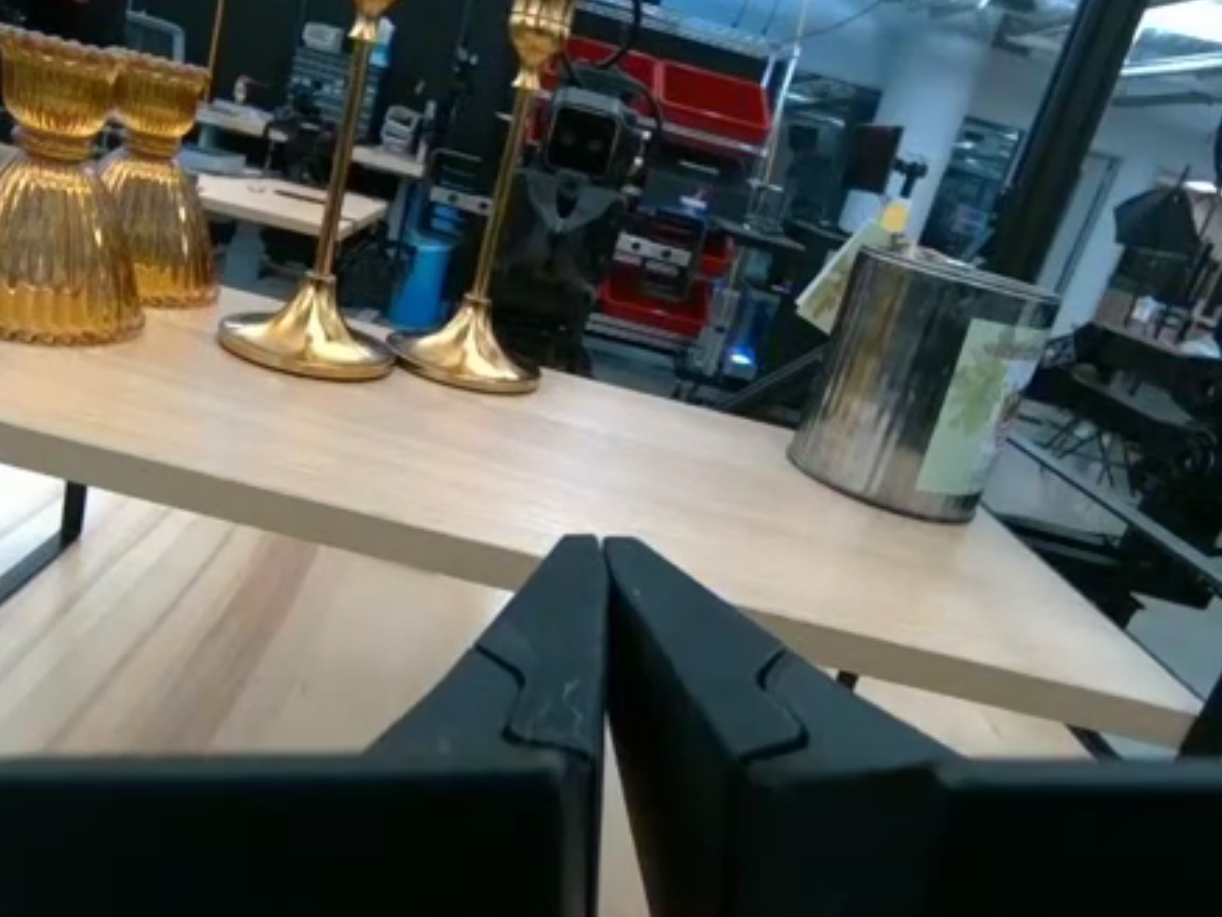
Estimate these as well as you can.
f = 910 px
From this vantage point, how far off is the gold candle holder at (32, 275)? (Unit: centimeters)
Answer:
28.8 cm
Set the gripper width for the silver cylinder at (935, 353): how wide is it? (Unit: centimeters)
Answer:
6.9 cm
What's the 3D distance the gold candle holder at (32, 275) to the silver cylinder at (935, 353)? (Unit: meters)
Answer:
0.308 m
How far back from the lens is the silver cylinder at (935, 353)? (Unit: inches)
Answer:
12.8 in
